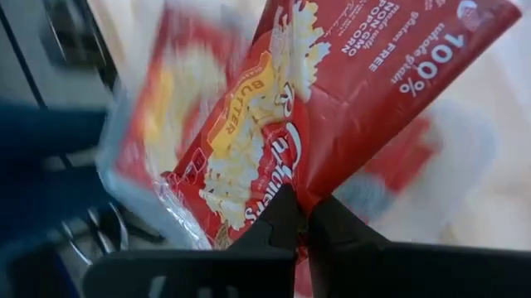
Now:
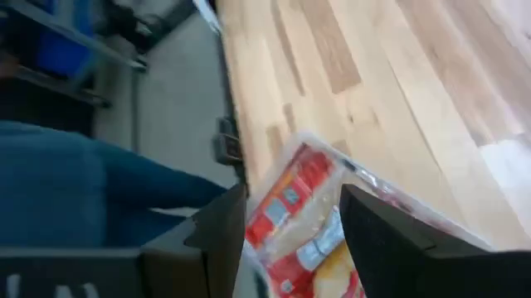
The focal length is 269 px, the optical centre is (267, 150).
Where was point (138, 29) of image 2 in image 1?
out of view
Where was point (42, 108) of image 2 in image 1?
out of view
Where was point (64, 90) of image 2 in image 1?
out of view
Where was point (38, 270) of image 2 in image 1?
on the gripper
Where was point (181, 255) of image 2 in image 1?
on the gripper
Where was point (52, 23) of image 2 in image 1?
out of view
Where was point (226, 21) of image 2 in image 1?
out of view
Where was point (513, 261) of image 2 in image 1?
on the gripper
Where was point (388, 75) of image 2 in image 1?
out of view
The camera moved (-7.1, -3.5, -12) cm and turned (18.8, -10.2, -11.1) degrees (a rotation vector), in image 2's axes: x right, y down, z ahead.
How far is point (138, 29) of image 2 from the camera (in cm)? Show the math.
In image 1: out of view, so can't triangulate
Estimated depth: about 73.6 cm
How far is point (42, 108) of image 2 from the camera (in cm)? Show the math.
In image 1: out of view, so can't triangulate
Estimated depth: about 238.4 cm
